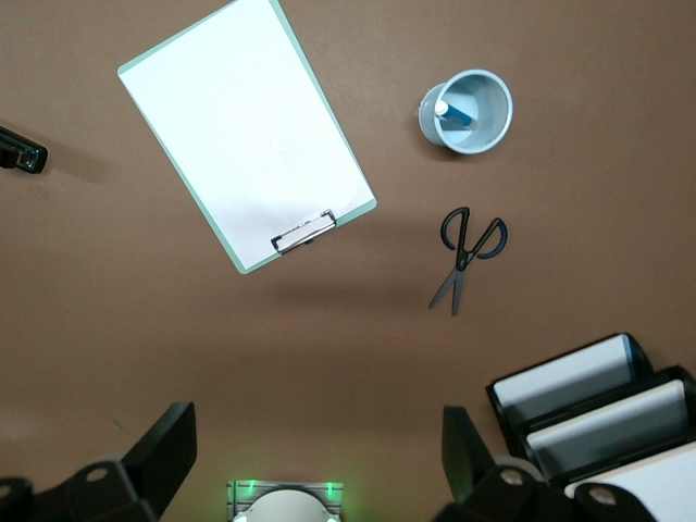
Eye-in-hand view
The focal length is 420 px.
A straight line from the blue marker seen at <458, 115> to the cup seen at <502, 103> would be seven centimetres long.
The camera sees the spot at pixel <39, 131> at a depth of fifty-five centimetres.
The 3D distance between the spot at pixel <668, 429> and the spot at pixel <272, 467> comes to fifty-nine centimetres.
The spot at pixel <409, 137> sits fifty-seven centimetres from the camera.
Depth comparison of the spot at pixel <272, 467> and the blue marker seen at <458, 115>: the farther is the spot at pixel <272, 467>.
